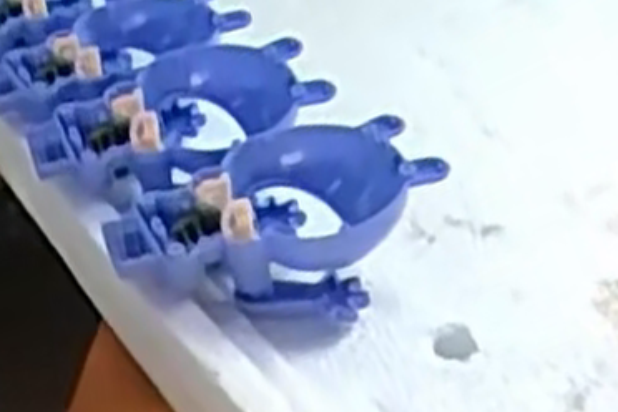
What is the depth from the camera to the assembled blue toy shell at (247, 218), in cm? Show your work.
Edge pixels: (105, 222), (442, 179)
Physical size across the line of sight ≈ 10.7 cm
Size in the image = √((442 − 105)² + (222 − 179)²) = 340 px
Focal length ≈ 1280 px
Depth = focal length × physical size ÷ size in the image = 1280 × 10.7 ÷ 340 = 40.3 cm
